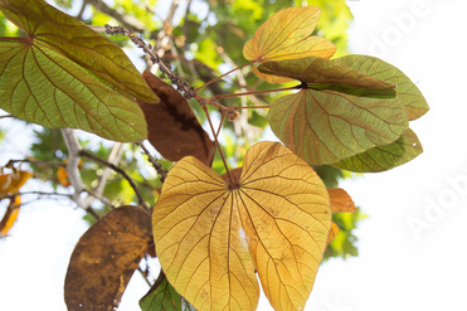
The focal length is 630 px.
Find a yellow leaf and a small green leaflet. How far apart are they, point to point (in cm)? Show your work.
Yellow leaf: pixel (243, 233), depth ≈ 37.4 cm
Small green leaflet: pixel (161, 301), depth ≈ 39.3 cm
Offset in the image plane ≈ 6.7 cm
Depth offset = 39.3 - 37.4 = 1.9 cm
Straight-line distance = √(offset in the image plane² + depth offset²) = √(6.7² + 1.9²) = 7.0 cm
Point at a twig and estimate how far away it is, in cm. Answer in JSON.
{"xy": [154, 59], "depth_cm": 36.4}
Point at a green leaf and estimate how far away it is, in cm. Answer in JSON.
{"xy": [57, 92], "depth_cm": 34.6}
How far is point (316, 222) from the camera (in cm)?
35.5
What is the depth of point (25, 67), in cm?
34.8
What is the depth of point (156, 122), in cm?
40.7
